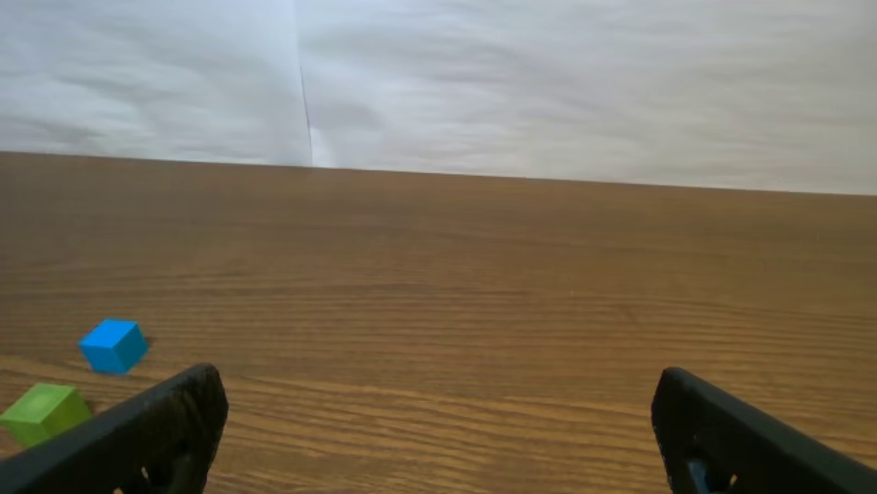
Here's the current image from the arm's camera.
- How far ahead of the fingertips, along the approach axis, is the blue cube at pixel column 113, row 345? Roughly is fine.
- 0.16 m
- Gripper-to-green cube at pixel column 44, row 410 alignment offset, please. Roughly is fine.
- 0.23 m left / 0.13 m down
- Is the blue cube at pixel column 113, row 345 located at the right of the gripper, in this picture? Yes or no?
- no
